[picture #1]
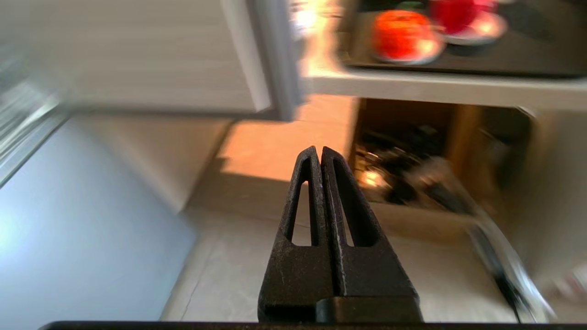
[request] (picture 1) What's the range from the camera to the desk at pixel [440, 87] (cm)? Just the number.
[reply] 44.8
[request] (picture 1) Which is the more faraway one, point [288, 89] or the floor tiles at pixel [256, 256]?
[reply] floor tiles at pixel [256, 256]
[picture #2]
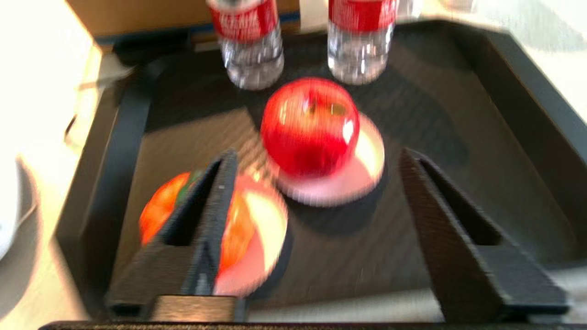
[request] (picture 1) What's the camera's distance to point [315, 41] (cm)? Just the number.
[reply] 54.9
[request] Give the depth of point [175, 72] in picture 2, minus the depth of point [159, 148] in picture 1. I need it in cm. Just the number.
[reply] -64.1
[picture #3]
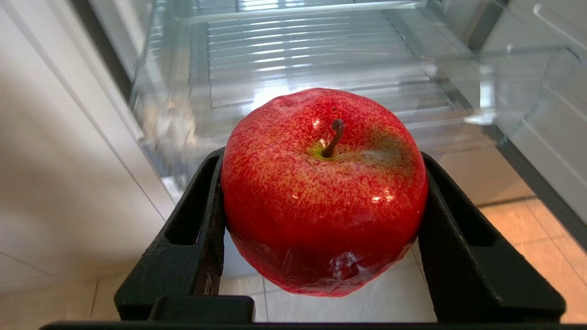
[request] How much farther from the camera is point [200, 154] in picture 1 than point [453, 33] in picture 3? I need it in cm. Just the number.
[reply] 76.7
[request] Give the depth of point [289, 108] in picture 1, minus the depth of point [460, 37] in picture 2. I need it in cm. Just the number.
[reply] 11.9
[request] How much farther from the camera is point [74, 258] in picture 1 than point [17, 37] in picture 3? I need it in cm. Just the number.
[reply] 33.8
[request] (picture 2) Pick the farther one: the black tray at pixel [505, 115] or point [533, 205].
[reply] black tray at pixel [505, 115]
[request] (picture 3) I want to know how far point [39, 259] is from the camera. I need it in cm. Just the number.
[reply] 84.1
